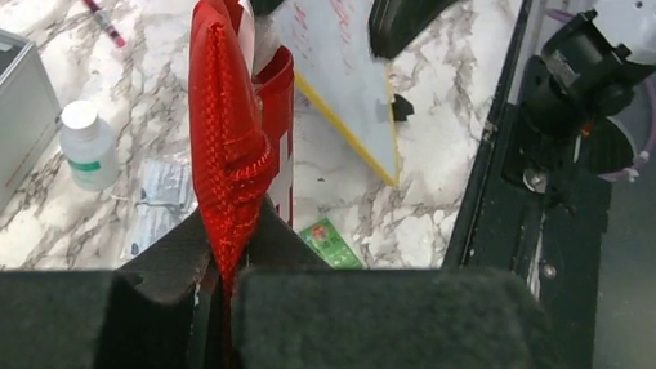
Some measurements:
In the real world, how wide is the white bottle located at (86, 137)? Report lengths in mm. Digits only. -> 43
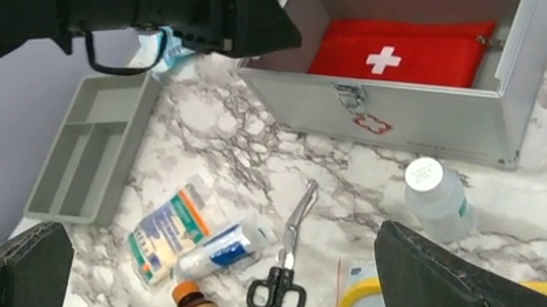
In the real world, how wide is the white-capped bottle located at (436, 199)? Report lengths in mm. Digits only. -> 44
